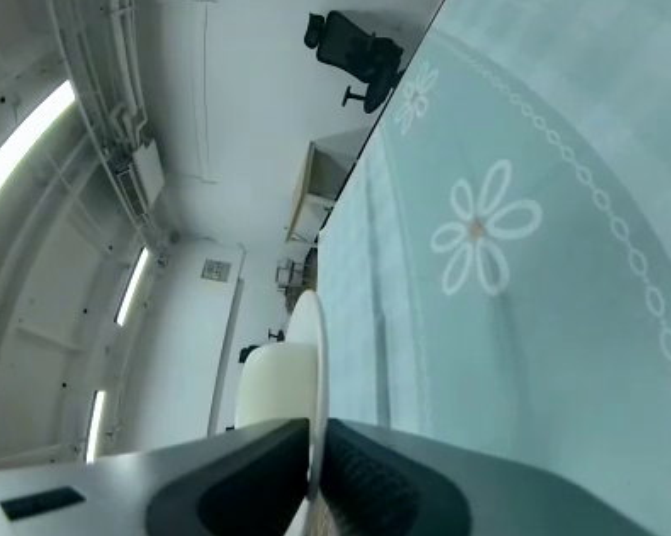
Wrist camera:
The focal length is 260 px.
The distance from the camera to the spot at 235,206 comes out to 3.86 meters.
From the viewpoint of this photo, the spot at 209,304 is 4.00 meters away.
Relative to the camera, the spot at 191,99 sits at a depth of 2.40 meters.
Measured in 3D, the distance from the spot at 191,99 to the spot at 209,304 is 3.05 meters.
